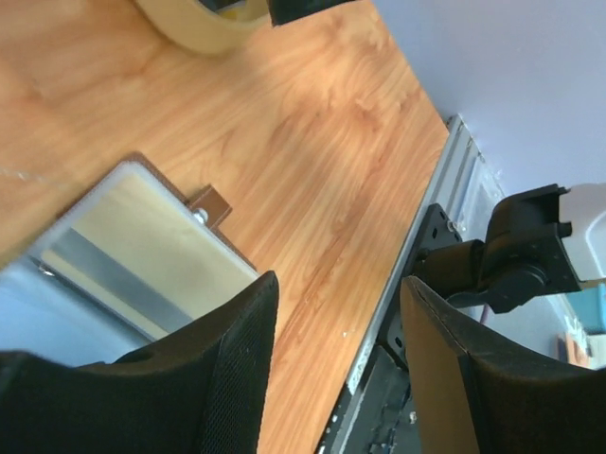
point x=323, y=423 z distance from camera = 28.2 centimetres.
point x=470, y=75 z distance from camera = 55.8 centimetres.
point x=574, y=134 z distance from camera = 54.7 centimetres.
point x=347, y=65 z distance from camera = 42.1 centimetres.
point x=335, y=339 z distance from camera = 31.0 centimetres.
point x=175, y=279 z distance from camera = 21.4 centimetres.
